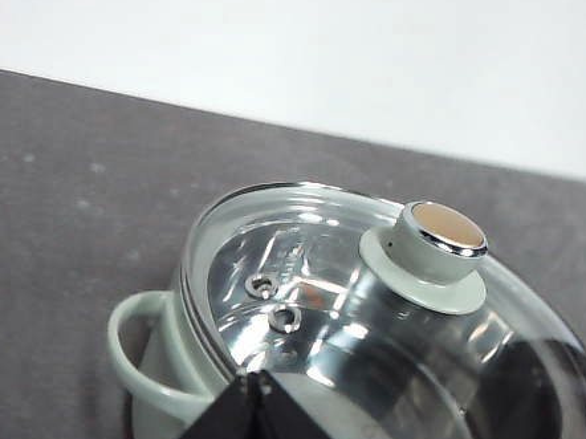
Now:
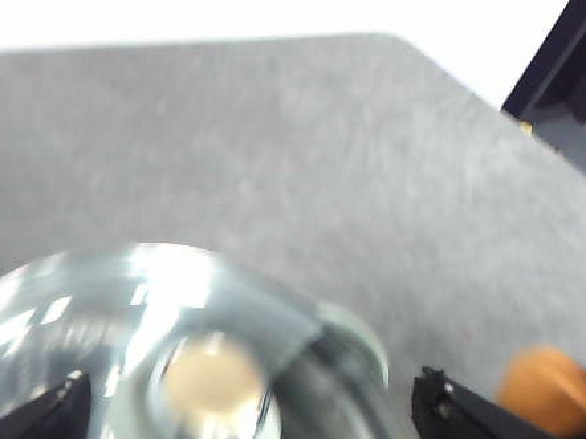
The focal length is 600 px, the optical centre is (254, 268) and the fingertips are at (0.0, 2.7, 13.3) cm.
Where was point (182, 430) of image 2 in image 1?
[425, 230]
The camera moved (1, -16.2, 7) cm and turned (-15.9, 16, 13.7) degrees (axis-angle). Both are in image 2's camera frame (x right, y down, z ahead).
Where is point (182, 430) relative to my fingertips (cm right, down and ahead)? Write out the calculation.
Match in image 1: (425, 230)
Lens distortion: small
Without the rotation = (425, 230) rotated by (15.9, -16, -13.7) degrees = (224, 39)
Parallax in y = 39 − 430 = -391 px
Pixels from centre = 39 − 268 = -229 px
Depth = (focal length × move down − pixels from centre × move ahead) / parallax = (600 × (-16.2) − (-229) × 7) / (-391) = (-9720 − (-1603)) / (-391) = -8117 / (-391) = 20.8 cm
Right of the camera = (x − centre x) × depth / focal length = (182 − 254) × 20.8 / 600 = -2.5 cm
Down from the camera = (y − centre y) × depth / focal length = (430 − 268) × 20.8 / 600 = 5.6 cm
Offset = (right, down, depth) − fingertips = (-2.5, 5.6, 20.8) − (0.0, 2.7, 13.3) = (-2.5, 2.9, 7.5) cm
Is that point where the fingertips would close? no
